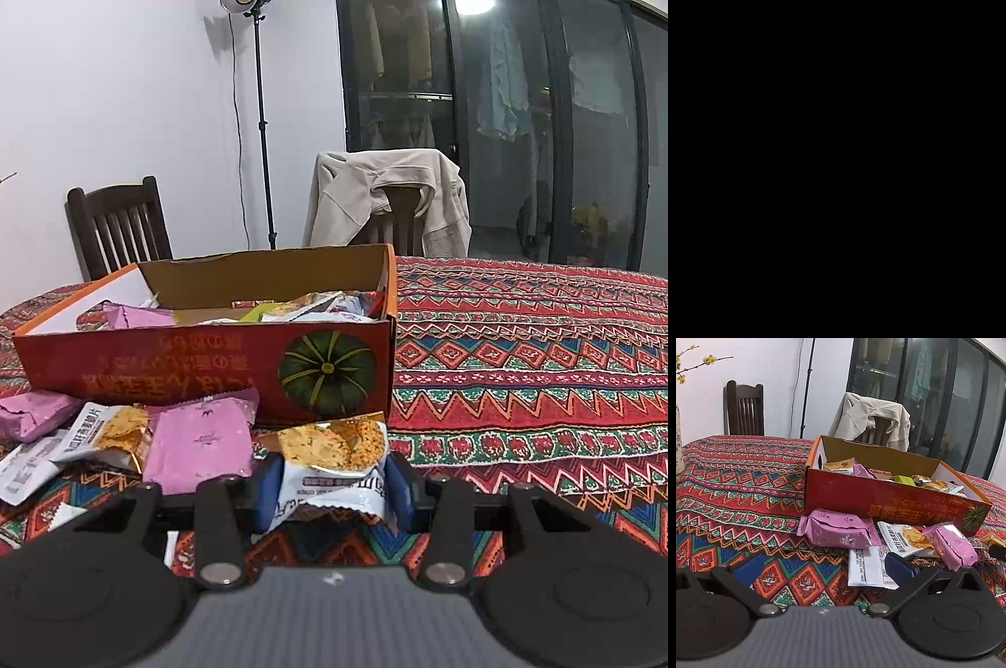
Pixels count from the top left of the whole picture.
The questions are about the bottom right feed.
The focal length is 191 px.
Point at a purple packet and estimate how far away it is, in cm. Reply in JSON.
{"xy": [836, 530], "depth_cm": 19.7}
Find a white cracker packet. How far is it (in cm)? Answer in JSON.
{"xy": [903, 540], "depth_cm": 22.4}
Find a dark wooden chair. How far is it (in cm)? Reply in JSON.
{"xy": [745, 409], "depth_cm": 79.5}
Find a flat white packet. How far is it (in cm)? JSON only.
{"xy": [867, 566], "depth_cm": 18.2}
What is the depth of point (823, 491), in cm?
24.0
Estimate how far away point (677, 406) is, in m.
0.26
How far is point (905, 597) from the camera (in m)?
0.07
